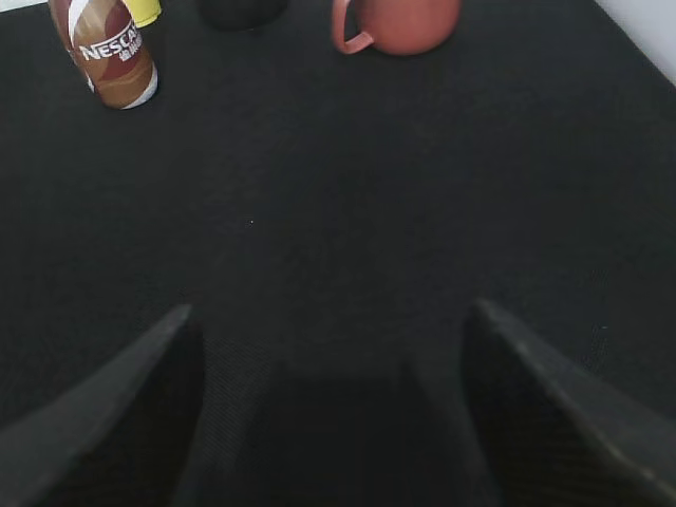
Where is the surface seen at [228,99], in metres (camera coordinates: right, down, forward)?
(-0.075, -0.090, 0.348)

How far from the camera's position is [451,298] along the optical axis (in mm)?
235

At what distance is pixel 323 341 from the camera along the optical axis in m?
0.229

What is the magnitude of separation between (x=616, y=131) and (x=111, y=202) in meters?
0.286

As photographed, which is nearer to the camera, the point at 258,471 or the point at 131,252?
the point at 258,471

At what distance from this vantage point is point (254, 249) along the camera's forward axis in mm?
265

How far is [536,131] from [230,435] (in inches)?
8.85

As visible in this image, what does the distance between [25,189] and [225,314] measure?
0.547 ft

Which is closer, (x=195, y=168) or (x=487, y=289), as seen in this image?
(x=487, y=289)

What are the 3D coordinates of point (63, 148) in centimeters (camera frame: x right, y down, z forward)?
(-17.8, -5.5, 33.6)

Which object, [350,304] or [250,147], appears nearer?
[350,304]

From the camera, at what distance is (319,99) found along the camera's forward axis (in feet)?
1.104

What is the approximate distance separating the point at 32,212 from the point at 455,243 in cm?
24.0

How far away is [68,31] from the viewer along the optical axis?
294 millimetres

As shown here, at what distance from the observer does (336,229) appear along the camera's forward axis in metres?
0.267

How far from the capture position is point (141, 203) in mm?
296

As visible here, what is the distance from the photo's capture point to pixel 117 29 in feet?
0.987
